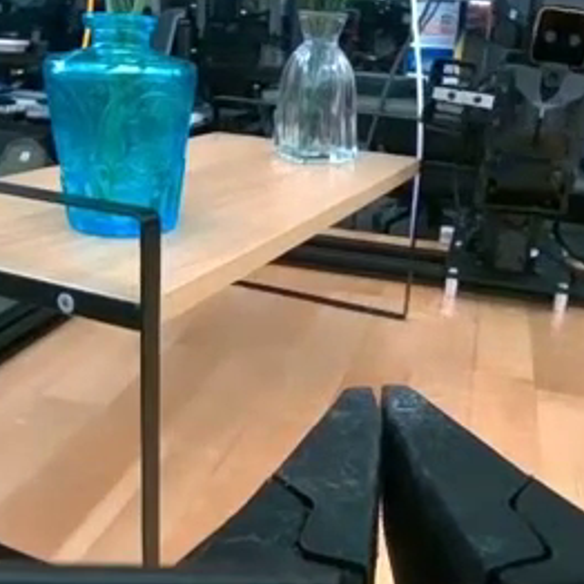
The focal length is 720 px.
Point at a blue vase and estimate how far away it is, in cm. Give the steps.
Location: (117, 88)
Endpoints: (50, 110), (187, 127)
Span in the image = √((187 − 50)² + (127 − 110)²) = 138 px
Real span ≈ 6.2 cm
Distance = focal length × real span ÷ span in the image = 720 × 6.2 ÷ 138 = 32.3 cm
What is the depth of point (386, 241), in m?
0.85
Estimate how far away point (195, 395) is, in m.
0.51
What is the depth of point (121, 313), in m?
0.27
